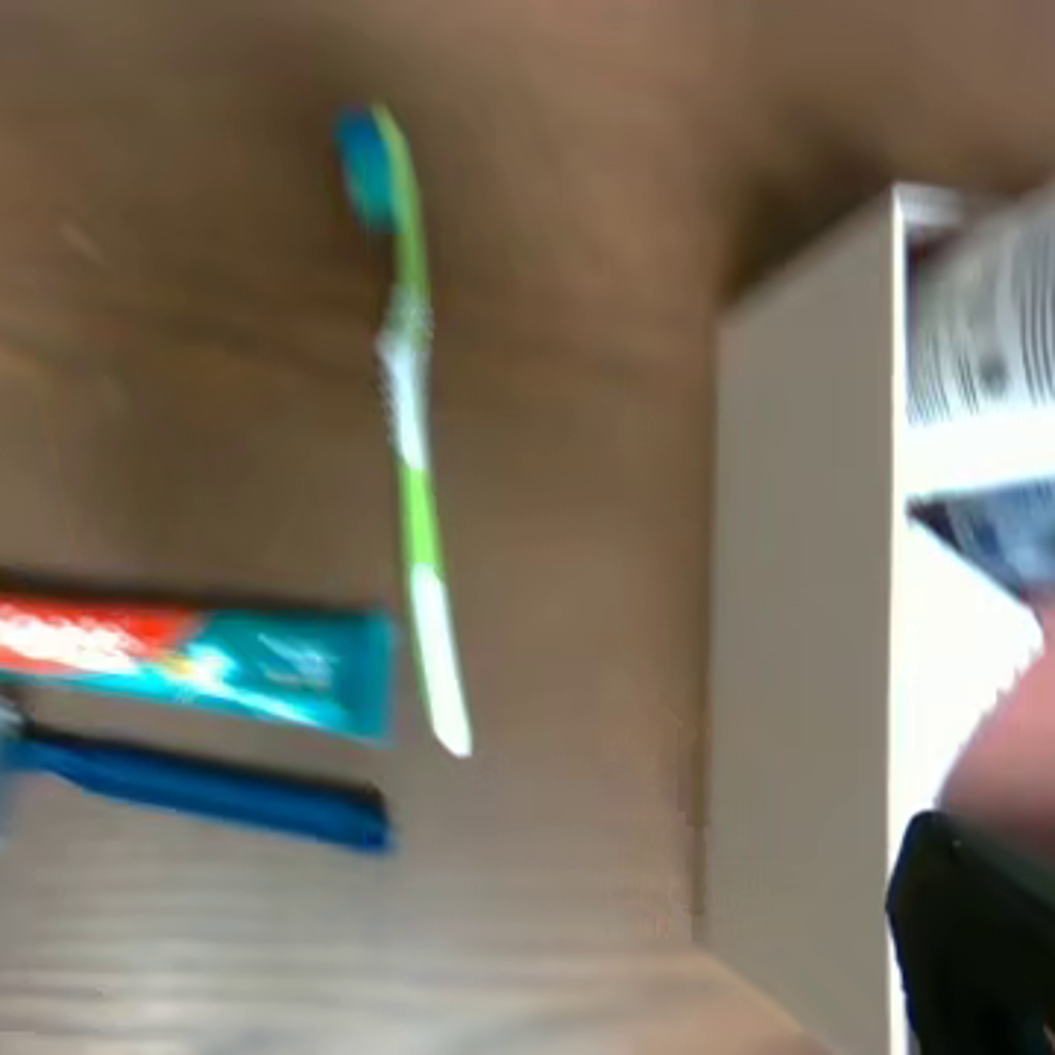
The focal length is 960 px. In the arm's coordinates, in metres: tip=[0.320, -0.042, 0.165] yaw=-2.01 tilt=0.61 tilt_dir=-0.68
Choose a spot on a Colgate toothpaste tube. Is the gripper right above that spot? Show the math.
Colgate toothpaste tube: at (256, 663)
Going straight down, the gripper lands at: (307, 733)
Gap right in the picture ≈ -0.016 m
Gap up in the picture ≈ 0.019 m
Picture right, in the arm's axes = (cos(yaw), sin(yaw)) = (cos(-2.01), sin(-2.01)) = (-0.425, -0.905)
Picture up, in the arm's axes = (-sin(yaw), cos(yaw)) = (0.905, -0.425)
Move = gap right × picture right + gap up × picture up = -0.016 × (-0.425, -0.905) + 0.019 × (0.905, -0.425) = (0.024, 0.006) m
Target = tip + move = (0.320, -0.042) + (0.024, 0.006) = (0.344, -0.036) m
Length of the move = √(0.024² + 0.006²) = 0.025 m
Lined up (within 0.02 m)? 0.025 ≥ 0.02, so no
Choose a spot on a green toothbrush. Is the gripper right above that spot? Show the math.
Green toothbrush: at (382, 177)
Going straight down, the gripper lands at: (307, 733)
Gap right in the picture ≈ 0.016 m
Gap up in the picture ≈ 0.162 m
Picture right, in the arm's axes = (cos(yaw), sin(yaw)) = (cos(-2.01), sin(-2.01)) = (-0.425, -0.905)
Picture up, in the arm's axes = (-sin(yaw), cos(yaw)) = (0.905, -0.425)
Move = gap right × picture right + gap up × picture up = 0.016 × (-0.425, -0.905) + 0.162 × (0.905, -0.425) = (0.140, -0.083) m
Target = tip + move = (0.320, -0.042) + (0.140, -0.083) = (0.460, -0.125) m
Length of the move = √(0.140² + (-0.083)²) = 0.163 m
Lined up (within 0.02 m)? 0.163 ≥ 0.02, so no
